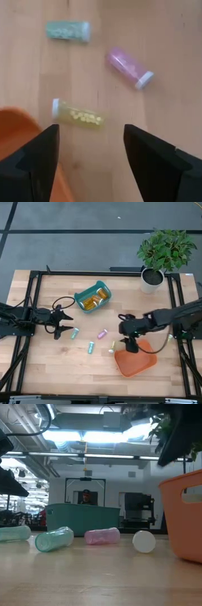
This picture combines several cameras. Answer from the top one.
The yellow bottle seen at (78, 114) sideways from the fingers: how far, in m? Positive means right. -0.006
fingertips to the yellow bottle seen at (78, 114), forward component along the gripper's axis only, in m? 0.120
